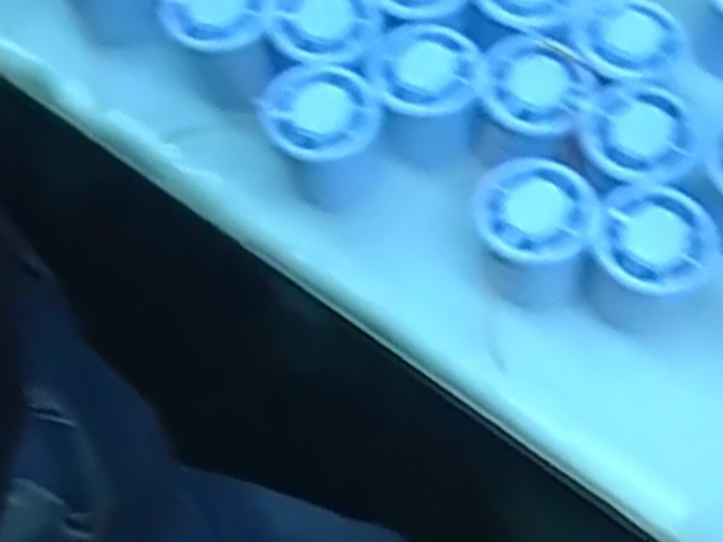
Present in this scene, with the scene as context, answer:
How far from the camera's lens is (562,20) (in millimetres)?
532

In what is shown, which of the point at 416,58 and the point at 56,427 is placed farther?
the point at 416,58

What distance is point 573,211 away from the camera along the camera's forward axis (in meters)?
0.482

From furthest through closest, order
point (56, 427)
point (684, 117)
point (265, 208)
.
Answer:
point (265, 208) → point (684, 117) → point (56, 427)

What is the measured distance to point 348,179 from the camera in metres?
0.556

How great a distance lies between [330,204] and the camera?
0.557 metres

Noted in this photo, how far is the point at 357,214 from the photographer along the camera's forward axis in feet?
1.802

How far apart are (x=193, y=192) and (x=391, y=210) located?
0.371 feet

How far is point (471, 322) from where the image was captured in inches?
20.03

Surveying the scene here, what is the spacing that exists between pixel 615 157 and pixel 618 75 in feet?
0.155

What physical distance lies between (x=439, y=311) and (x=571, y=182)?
9.2 cm

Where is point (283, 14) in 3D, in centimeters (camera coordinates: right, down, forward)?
(-4.1, -13.5, 54.9)

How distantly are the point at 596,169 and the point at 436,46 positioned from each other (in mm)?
107

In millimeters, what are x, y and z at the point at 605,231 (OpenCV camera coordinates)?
(114, -19, 476)

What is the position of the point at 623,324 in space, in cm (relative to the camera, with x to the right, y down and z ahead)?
(13.3, 2.7, 51.5)

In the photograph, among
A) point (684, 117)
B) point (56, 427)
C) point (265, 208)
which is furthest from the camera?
point (265, 208)

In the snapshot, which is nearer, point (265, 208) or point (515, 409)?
point (515, 409)

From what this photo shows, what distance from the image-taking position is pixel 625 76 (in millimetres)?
513

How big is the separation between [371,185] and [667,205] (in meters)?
0.158

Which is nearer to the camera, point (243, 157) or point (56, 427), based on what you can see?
point (56, 427)

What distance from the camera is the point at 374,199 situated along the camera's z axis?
54.9 centimetres

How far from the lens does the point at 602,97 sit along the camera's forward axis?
1.677ft

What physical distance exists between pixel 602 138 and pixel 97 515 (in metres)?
0.289
